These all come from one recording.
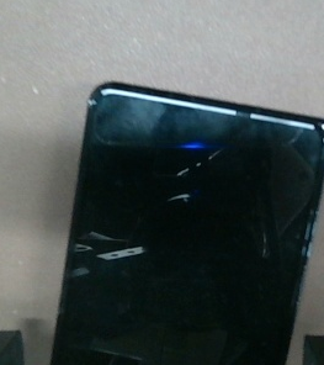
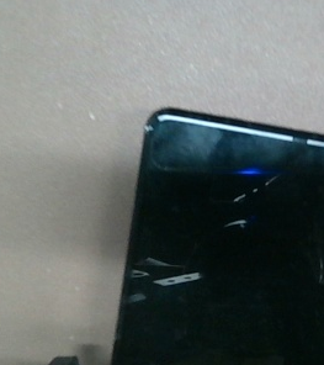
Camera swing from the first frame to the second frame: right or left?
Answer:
Left.
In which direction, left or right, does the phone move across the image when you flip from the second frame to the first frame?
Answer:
Left.
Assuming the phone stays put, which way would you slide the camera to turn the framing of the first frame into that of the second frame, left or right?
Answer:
Left.
